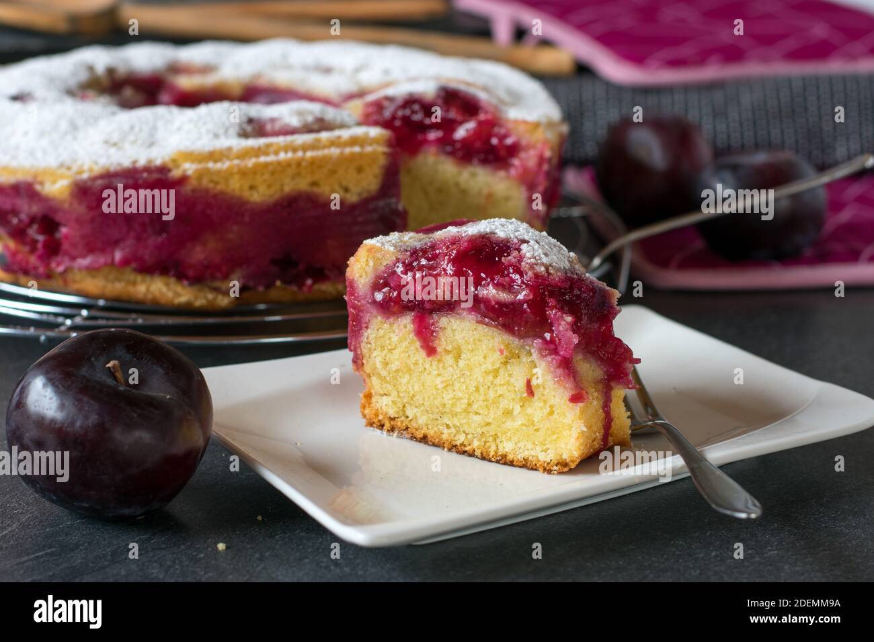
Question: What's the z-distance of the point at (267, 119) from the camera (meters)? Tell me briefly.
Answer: The camera is separated from the point at (267, 119) by 0.641 meters.

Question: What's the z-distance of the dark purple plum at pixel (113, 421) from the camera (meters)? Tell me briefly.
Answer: The camera is separated from the dark purple plum at pixel (113, 421) by 0.439 meters.

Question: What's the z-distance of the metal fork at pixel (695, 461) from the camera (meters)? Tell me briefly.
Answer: The camera is separated from the metal fork at pixel (695, 461) by 0.448 meters.

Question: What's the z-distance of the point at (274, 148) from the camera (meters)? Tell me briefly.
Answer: The camera is separated from the point at (274, 148) by 0.615 meters.

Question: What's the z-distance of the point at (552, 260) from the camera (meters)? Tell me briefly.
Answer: The camera is separated from the point at (552, 260) by 0.483 meters.

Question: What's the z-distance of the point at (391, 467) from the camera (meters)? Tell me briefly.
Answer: The camera is separated from the point at (391, 467) by 0.474 meters.

